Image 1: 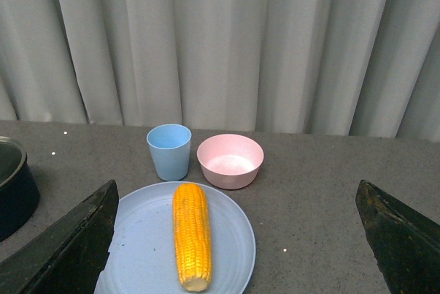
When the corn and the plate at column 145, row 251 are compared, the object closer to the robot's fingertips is the corn.
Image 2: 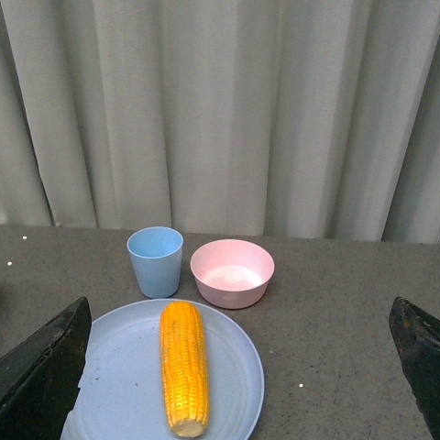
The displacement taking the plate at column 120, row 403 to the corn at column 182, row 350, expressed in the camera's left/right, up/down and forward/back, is 0.066 m right, 0.055 m up and 0.003 m forward.
